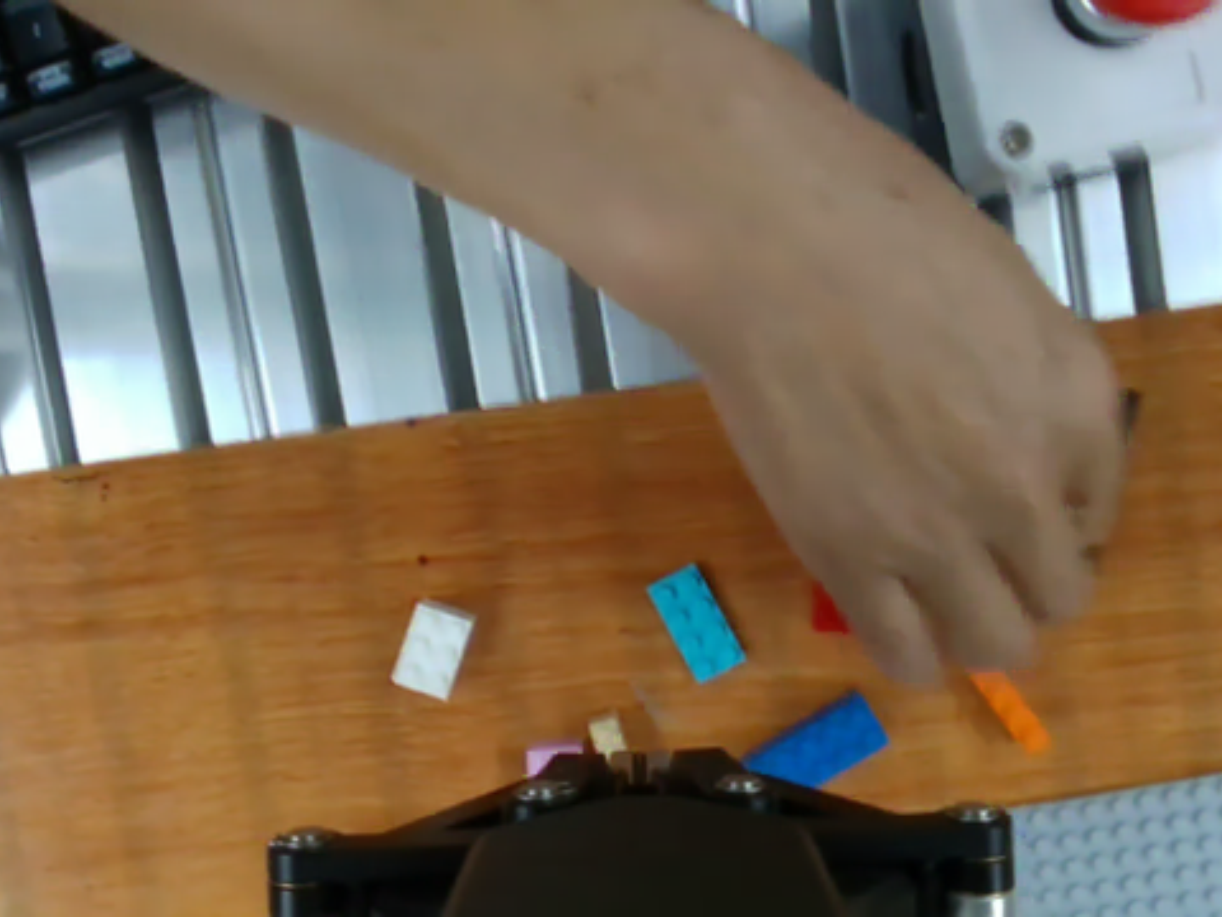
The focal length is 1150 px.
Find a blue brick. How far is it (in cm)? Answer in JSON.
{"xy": [693, 615], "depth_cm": 33.8}
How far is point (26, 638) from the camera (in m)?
0.347
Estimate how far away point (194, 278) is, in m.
0.338
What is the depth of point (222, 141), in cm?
33.4
